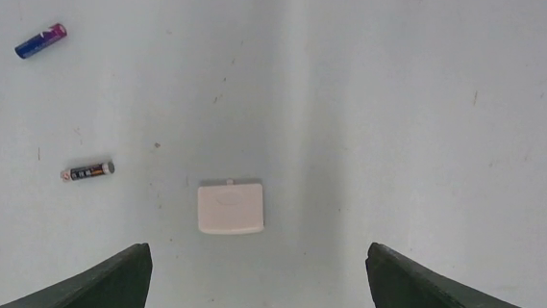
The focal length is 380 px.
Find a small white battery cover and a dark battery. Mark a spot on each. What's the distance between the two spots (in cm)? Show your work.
Small white battery cover: pixel (230, 209), depth: about 27.9 cm
Dark battery: pixel (55, 33), depth: about 29.4 cm
Offset in the image plane: about 19.7 cm
Depth offset = 29.4 - 27.9 = 1.5 cm
Straight-line distance = sqrt(offset in the image plane^2 + depth offset^2) = sqrt(19.7^2 + 1.5^2) = 19.8 cm
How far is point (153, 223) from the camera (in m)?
0.29
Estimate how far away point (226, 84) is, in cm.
27.9
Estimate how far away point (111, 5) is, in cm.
29.5
